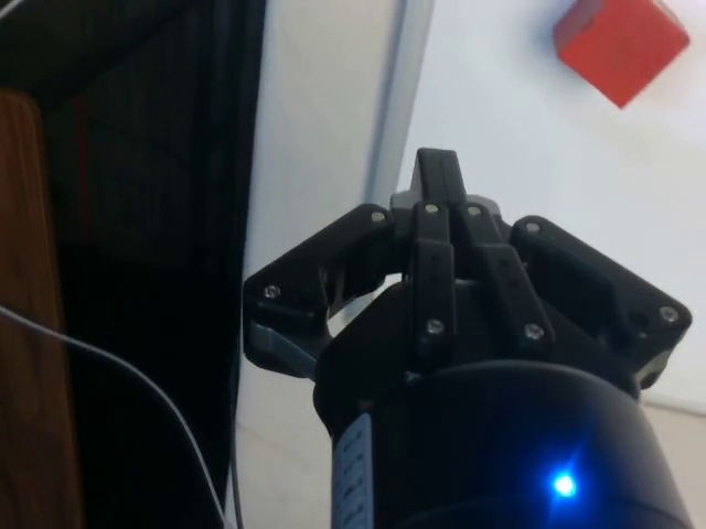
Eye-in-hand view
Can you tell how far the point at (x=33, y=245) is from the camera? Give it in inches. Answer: 36.4 inches
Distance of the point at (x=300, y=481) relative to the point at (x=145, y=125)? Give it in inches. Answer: 38.5 inches
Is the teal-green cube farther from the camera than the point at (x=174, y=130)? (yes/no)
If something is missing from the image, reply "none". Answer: none
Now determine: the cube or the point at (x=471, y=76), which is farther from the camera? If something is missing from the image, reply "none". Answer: the point at (x=471, y=76)
